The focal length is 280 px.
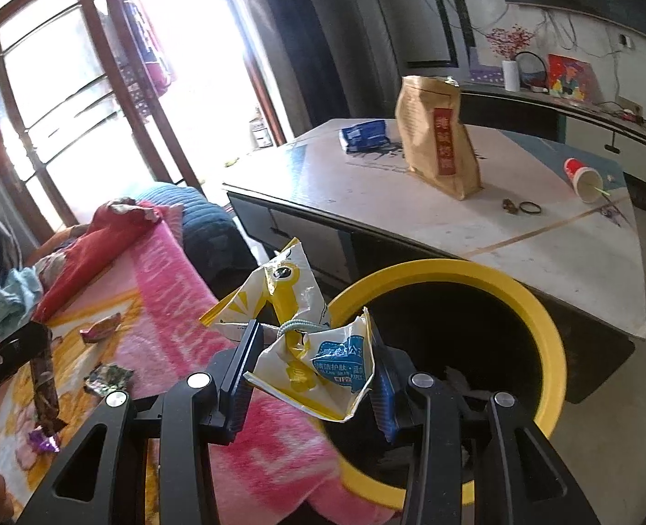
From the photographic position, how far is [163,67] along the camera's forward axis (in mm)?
1477

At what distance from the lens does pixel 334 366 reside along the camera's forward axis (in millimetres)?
90

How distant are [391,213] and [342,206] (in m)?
0.120

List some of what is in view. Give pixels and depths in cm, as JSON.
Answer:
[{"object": "yellow bin", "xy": [541, 318], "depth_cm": 22.1}, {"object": "pink blanket", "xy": [179, 299], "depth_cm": 31.6}]

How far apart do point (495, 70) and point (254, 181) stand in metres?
1.704

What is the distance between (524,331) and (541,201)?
1.280ft

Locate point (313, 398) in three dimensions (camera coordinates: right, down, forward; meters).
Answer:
(-0.003, 0.046, 0.088)

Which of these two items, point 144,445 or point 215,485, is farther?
point 215,485

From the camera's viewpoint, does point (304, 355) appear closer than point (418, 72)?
Yes

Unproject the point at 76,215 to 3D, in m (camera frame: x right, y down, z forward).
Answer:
(-1.413, -0.270, 1.156)

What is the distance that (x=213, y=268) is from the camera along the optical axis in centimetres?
69.0

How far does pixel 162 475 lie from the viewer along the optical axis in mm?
40

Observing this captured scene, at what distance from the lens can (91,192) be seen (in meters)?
1.190

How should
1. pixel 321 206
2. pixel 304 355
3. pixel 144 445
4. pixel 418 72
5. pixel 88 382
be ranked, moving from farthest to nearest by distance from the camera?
1. pixel 418 72
2. pixel 321 206
3. pixel 88 382
4. pixel 304 355
5. pixel 144 445

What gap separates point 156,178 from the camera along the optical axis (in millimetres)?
1403

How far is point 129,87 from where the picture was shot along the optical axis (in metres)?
1.079

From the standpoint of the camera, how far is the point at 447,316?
1.111 feet

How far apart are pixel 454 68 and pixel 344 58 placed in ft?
2.666
